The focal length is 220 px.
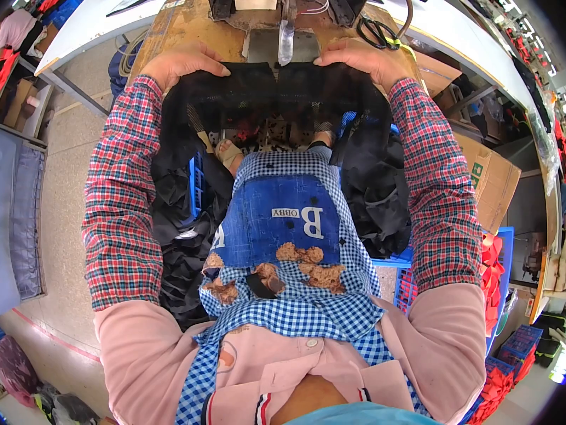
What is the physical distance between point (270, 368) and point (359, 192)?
72.0 centimetres

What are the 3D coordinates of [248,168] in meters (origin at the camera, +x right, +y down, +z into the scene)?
(-0.074, -0.096, 0.462)

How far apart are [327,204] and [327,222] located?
1.37 inches

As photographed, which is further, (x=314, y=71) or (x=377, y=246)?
(x=377, y=246)

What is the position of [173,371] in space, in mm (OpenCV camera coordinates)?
(-96, 144, 138)

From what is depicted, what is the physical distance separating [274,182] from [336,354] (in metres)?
0.330

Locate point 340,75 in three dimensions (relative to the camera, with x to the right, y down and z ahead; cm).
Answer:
(9.8, -22.5, 29.9)

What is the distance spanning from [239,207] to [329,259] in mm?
213

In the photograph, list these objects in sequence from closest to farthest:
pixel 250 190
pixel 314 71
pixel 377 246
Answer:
pixel 314 71 → pixel 250 190 → pixel 377 246

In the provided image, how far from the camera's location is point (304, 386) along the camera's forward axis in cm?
15.1

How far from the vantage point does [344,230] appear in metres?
0.437

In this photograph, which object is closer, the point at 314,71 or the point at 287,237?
the point at 314,71

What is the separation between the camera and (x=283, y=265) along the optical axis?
17.65 inches

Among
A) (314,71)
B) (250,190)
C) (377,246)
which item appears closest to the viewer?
(314,71)

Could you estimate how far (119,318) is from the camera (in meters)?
0.146

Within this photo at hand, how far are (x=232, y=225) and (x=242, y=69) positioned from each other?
300mm

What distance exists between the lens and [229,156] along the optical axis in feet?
2.714

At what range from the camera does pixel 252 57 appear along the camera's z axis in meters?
0.300

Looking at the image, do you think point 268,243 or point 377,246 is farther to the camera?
point 377,246

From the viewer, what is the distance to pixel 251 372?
169 millimetres

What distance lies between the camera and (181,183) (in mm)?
740

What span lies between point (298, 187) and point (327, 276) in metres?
0.182

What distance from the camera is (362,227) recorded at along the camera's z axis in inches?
30.80
